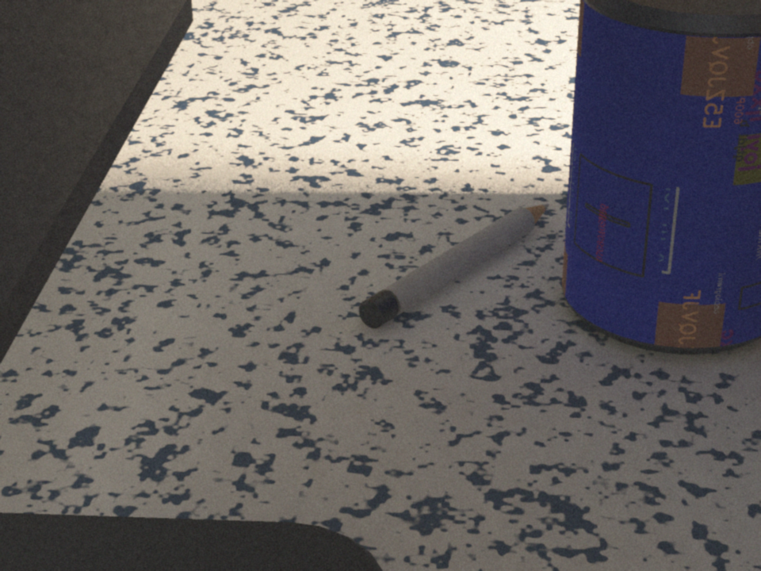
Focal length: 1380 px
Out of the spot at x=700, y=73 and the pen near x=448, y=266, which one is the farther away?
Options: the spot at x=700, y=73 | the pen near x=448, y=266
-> the pen near x=448, y=266
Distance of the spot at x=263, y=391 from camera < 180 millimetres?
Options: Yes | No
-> No
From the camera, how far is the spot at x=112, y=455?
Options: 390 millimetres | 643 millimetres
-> 390 millimetres
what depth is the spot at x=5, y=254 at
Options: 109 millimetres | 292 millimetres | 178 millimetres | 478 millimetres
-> 292 millimetres
